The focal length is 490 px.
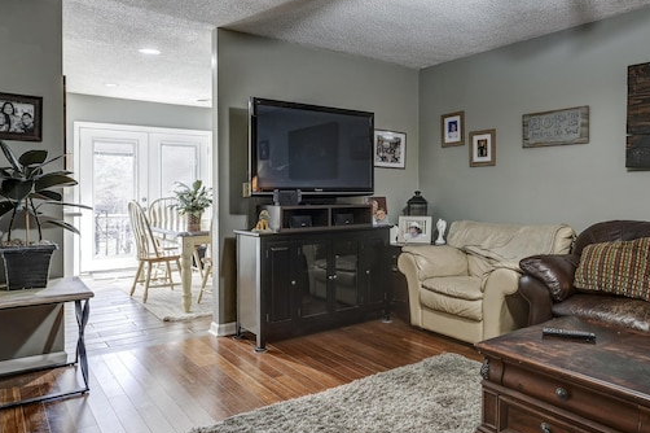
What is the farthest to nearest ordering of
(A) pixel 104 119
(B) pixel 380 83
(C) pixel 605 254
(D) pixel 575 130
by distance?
(A) pixel 104 119, (B) pixel 380 83, (D) pixel 575 130, (C) pixel 605 254

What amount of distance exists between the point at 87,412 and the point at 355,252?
2242mm

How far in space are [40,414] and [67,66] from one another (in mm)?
3803

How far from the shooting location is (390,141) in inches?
194

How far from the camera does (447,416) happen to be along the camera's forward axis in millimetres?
2431

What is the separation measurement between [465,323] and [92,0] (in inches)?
136

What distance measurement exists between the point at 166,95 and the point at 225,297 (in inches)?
145

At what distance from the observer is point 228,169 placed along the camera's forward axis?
13.1 feet

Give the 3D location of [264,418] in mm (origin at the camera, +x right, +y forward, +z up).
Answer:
(-295, 2456, -994)

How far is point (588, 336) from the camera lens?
2.07 meters

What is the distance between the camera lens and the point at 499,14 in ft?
11.5

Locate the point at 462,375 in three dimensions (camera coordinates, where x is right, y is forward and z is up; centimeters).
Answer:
(84, 297, -96)

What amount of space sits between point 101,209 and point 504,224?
17.2 ft

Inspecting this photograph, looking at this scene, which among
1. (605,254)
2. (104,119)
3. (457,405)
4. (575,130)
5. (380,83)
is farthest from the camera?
(104,119)

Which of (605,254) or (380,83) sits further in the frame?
(380,83)

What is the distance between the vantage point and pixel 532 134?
410 cm

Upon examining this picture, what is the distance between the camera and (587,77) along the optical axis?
12.2 ft

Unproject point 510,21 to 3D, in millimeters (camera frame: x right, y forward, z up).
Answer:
(1412, 3631, 1481)

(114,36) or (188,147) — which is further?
(188,147)

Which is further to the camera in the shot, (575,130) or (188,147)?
(188,147)

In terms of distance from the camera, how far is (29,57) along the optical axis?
3.19 m

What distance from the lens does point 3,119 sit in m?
3.11

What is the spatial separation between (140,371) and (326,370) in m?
1.19
